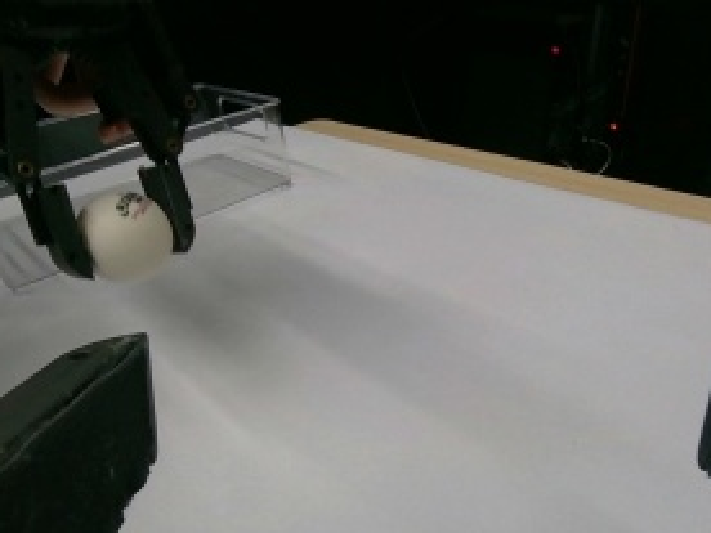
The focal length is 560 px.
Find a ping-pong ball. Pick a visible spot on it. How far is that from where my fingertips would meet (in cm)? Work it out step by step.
Where the fingertips would meet: at (414, 341), depth ≈ 11.2 cm
Ping-pong ball: at (122, 220), depth ≈ 23.0 cm
Ahead = object depth - fingertip depth = 23.0 - 11.2 = 11.8 cm
Right of the fingertips ≈ -11.1 cm
Down from the fingertips ≈ -4.3 cm
Distance = √(ahead² + right² + down²) = √(11.8² + (-11.1)² + (-4.3)²) = 16.8 cm
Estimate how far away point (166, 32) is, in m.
0.24
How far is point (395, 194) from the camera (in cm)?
49.2
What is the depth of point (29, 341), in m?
0.35
